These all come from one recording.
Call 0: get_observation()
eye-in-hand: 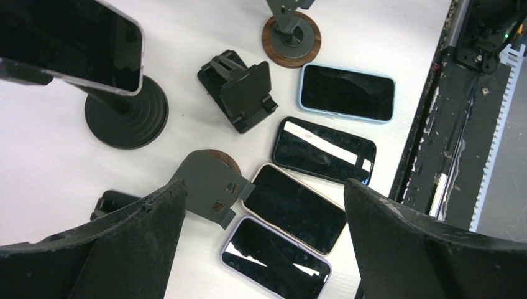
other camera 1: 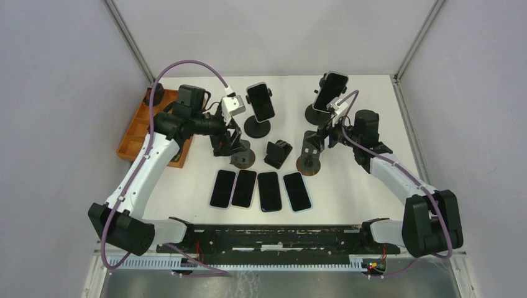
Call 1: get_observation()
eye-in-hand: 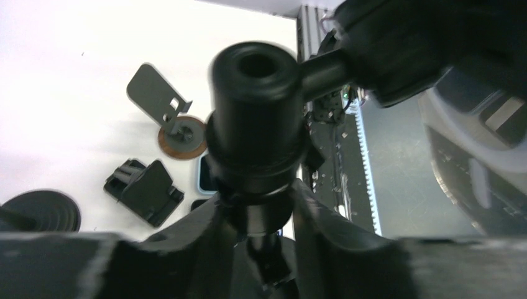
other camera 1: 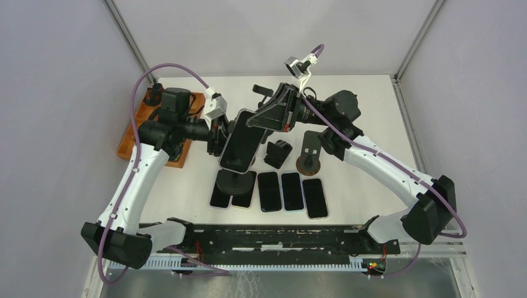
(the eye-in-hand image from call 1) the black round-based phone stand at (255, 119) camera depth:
83 millimeters
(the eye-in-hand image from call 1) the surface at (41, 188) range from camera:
416 millimeters
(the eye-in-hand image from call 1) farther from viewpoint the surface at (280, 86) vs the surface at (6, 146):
the surface at (6, 146)
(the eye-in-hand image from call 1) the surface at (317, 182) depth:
517 millimeters
